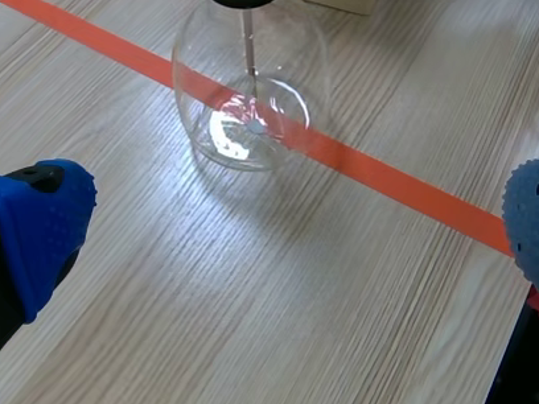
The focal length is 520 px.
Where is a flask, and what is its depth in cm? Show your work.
Pixel: (250, 65)
Edge pixels: (182, 28), (314, 20)
Apparent size = √((314 − 182)² + (28 − 20)²) = 132 px
Real size ≈ 7.1 cm
Distance from the camera = focal length × real size / apparent size = 520 × 7.1 / 132 = 28.0 cm
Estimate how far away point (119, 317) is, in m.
0.29
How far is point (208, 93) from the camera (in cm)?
28.3
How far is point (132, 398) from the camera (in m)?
0.27
